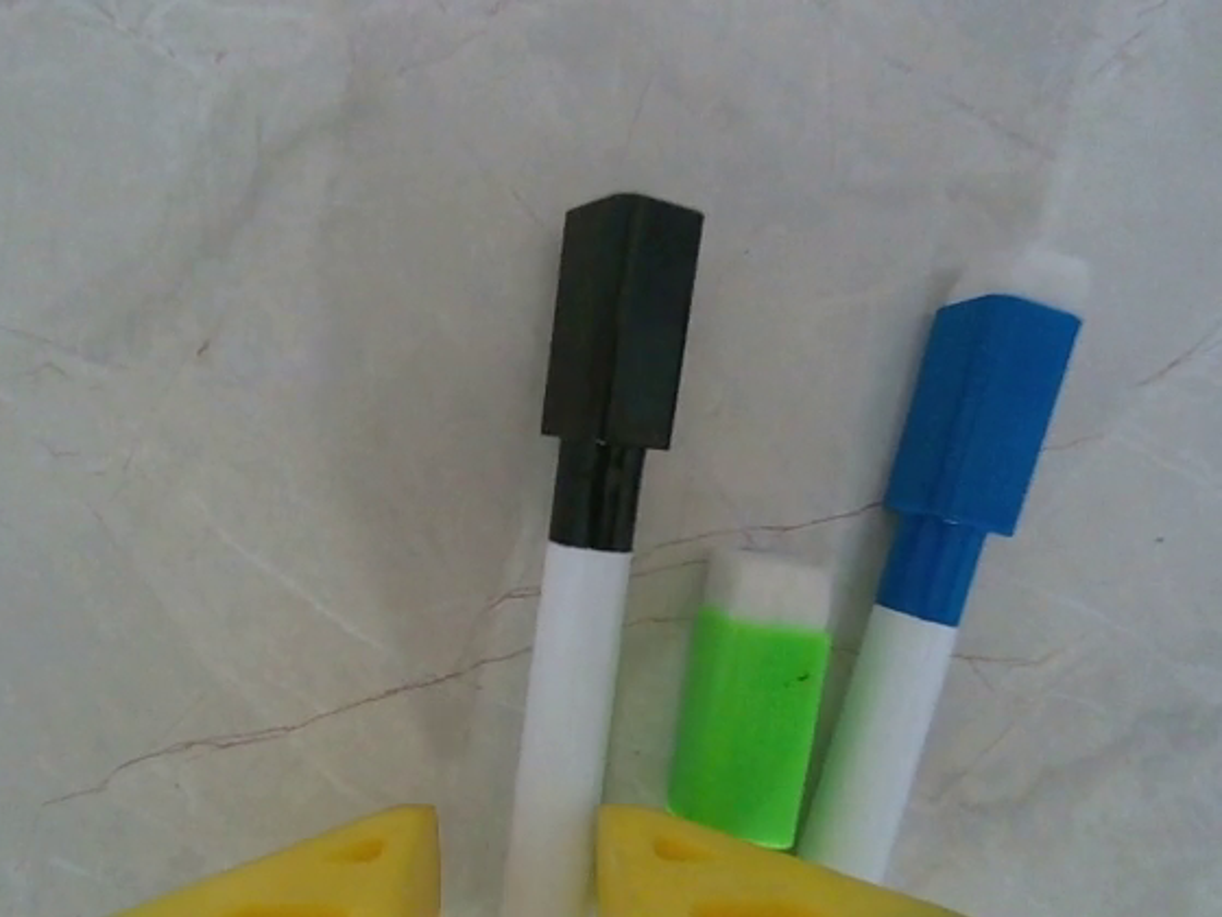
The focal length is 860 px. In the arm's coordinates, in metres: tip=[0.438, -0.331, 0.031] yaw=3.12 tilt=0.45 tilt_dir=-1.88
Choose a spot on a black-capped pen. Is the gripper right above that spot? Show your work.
Black-capped pen: at (557, 743)
Going straight down, the gripper lands at: (518, 851)
Offset right in the image ≈ 0.004 m
Offset up in the image ≈ 0.013 m
Image right, in the arm's axes = (cos(yaw), sin(yaw)) = (cos(3.12), sin(3.12)) = (-1.000, 0.022)
Image up, in the arm's axes = (-sin(yaw), cos(yaw)) = (-0.022, -1.000)
Move = offset right × image right + offset up × image up = 0.004 × (-1.000, 0.022) + 0.013 × (-0.022, -1.000) = (-0.004, -0.013) m
Goal = tip + move = (0.438, -0.331) + (-0.004, -0.013) = (0.434, -0.344) m
Distance to move = √((-0.004)² + (-0.013)²) = 0.014 m
Lined up (within 0.02 m)? 0.014 < 0.02, so yes
